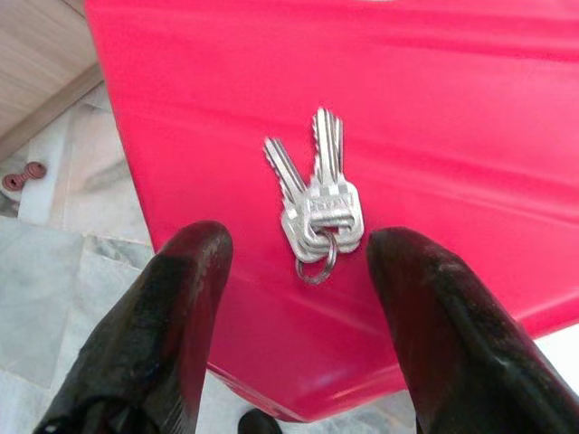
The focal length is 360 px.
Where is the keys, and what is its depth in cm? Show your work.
Location: (313, 212)
Opposite edges: (283, 202), (354, 185)
Apparent span = √((354 - 283)² + (202 - 185)²) = 73 px
Real span ≈ 2.4 cm
Distance = focal length · real span / apparent span = 360 · 2.4 / 73 = 11.8 cm
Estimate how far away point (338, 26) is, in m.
0.140
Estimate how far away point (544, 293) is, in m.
0.097
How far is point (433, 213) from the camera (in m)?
0.111
